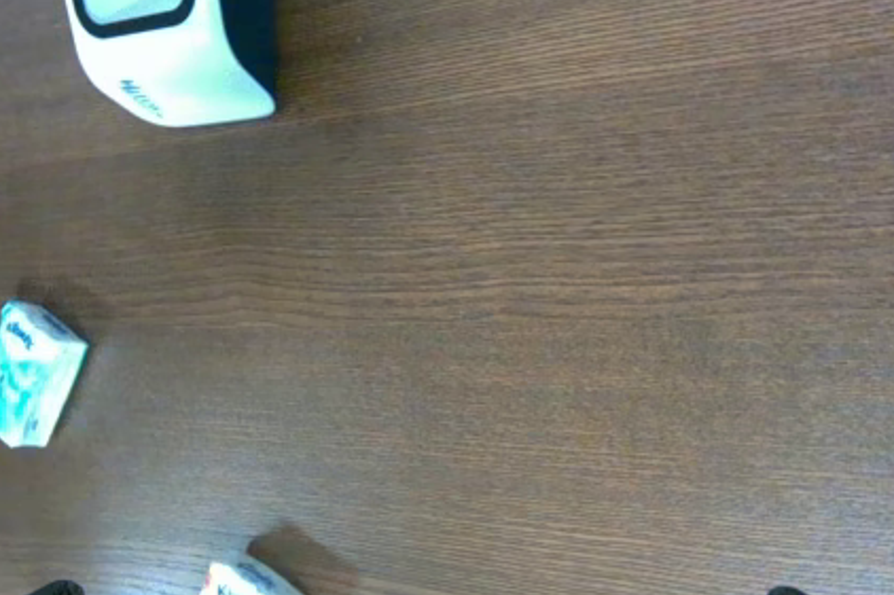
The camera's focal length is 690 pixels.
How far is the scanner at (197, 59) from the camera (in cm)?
34.0
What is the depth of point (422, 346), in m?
0.341
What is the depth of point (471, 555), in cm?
33.2
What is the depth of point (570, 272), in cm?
31.4
